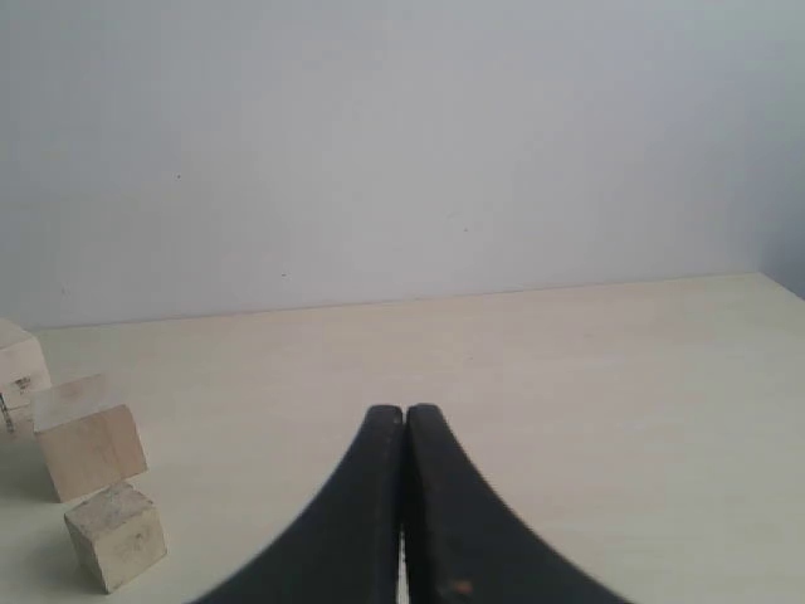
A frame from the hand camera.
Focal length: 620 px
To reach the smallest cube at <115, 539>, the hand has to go left.
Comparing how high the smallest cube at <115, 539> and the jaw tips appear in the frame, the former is lower.
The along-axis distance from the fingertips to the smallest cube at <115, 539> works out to 18.5 cm.
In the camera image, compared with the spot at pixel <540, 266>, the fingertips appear lower.
